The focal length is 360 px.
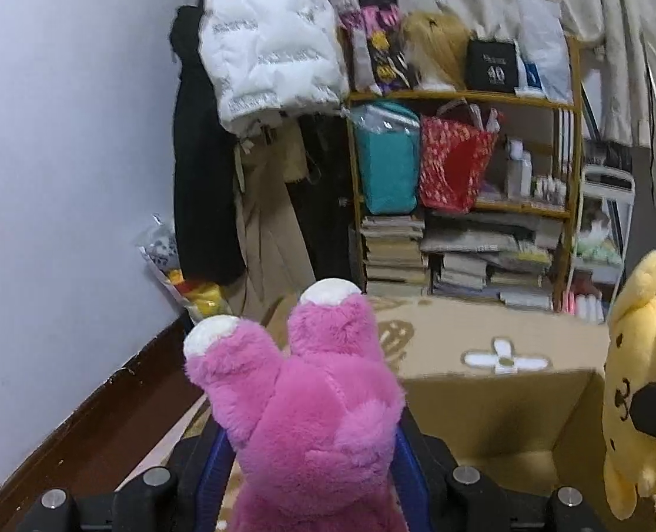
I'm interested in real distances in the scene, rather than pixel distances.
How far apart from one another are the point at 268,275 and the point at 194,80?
0.644 metres

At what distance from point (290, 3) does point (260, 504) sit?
0.920 meters

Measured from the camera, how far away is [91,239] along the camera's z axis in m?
0.874

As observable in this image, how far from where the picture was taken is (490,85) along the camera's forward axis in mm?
863

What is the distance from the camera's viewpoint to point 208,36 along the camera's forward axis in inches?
26.35

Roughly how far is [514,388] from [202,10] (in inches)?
39.71

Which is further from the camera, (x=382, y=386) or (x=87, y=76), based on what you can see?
(x=87, y=76)

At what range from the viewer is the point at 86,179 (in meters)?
0.836

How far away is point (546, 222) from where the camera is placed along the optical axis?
1.010 m

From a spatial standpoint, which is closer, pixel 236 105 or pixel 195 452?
pixel 195 452

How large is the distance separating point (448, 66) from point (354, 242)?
643mm

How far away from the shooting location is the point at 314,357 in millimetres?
103

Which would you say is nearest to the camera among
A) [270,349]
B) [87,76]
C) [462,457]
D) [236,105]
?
[270,349]

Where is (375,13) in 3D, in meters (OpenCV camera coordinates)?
(0.138, -0.705, 0.818)

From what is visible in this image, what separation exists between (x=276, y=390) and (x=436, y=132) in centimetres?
94.9

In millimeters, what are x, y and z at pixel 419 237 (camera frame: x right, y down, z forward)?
(282, -92, 1094)

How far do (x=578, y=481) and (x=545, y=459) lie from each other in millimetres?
54

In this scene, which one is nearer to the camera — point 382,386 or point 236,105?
point 382,386

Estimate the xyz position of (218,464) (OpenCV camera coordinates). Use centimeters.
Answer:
(-2.9, 5.2, 8.2)

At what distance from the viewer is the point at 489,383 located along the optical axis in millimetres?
231

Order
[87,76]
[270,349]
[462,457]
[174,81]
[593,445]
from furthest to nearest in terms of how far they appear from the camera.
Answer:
[174,81]
[87,76]
[462,457]
[593,445]
[270,349]

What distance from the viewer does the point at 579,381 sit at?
0.222 metres

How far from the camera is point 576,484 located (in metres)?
0.207
